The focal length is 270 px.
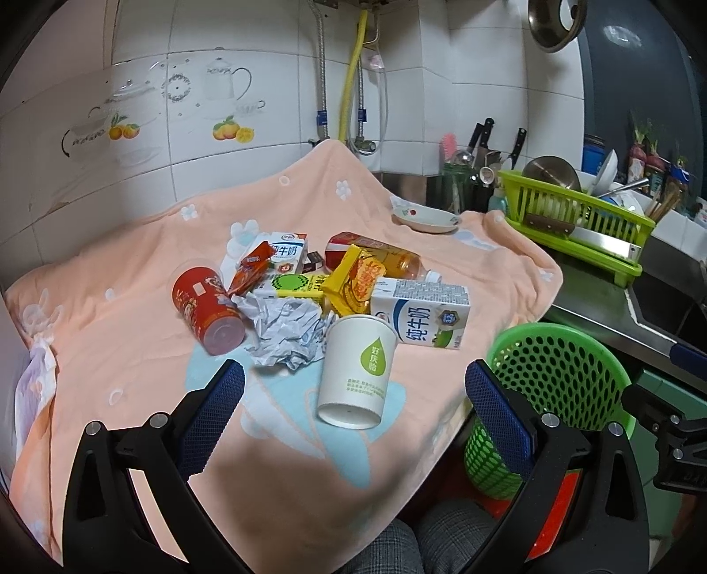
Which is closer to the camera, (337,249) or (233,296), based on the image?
(233,296)

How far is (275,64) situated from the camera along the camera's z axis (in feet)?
1.502

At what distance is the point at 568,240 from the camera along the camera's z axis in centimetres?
46.8

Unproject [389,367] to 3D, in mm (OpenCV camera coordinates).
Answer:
(29, 69, 223)

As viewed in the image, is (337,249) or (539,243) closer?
(337,249)

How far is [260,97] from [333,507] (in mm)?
696

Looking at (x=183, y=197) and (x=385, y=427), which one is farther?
(x=183, y=197)

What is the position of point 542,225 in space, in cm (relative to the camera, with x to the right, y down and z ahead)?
(41.5, -13.3, 49.1)

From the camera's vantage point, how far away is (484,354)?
0.974 ft

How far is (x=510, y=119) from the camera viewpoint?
0.670m

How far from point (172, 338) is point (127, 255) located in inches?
8.52

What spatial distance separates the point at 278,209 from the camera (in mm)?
572

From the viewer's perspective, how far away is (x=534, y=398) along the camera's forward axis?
16.36 inches

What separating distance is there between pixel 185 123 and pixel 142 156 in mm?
106

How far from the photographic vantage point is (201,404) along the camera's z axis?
0.074 meters

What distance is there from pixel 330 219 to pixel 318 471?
0.516m

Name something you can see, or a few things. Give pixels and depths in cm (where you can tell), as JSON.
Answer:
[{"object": "yellow wrapper", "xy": [357, 278], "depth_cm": 32.4}, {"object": "red can", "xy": [205, 309], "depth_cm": 27.1}, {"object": "plate", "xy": [426, 218]}, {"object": "paper cup", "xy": [357, 371], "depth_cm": 20.3}, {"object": "milk carton", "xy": [419, 315], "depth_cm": 28.3}]

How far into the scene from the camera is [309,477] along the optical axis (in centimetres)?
17.2
